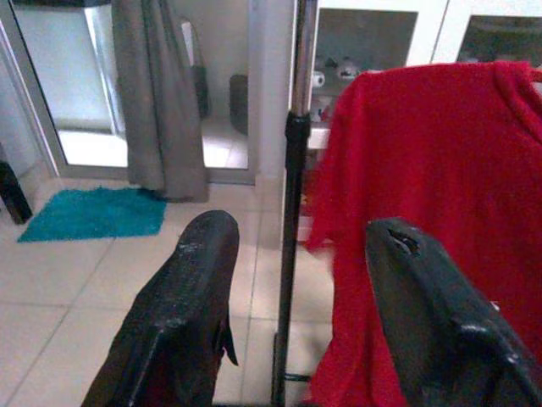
- Please tell me the depth of point 210,227 as seen from the camera. [cm] A rough figure will do. Number only.
= 9
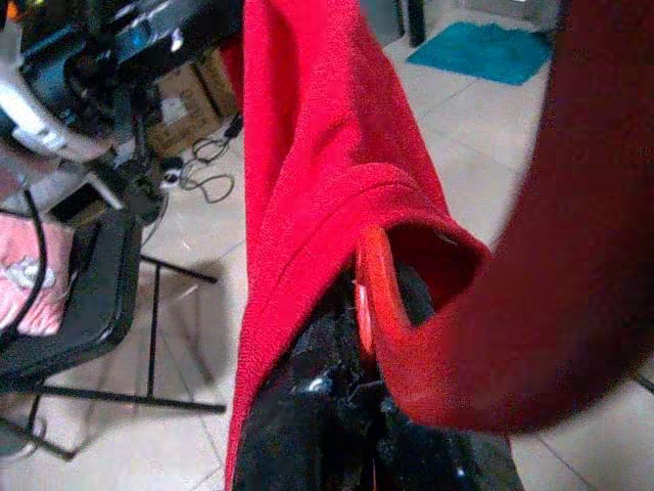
- Please tell me the depth of point 293,248 as seen from the camera. [cm] A rough figure will do. Number only.
= 8
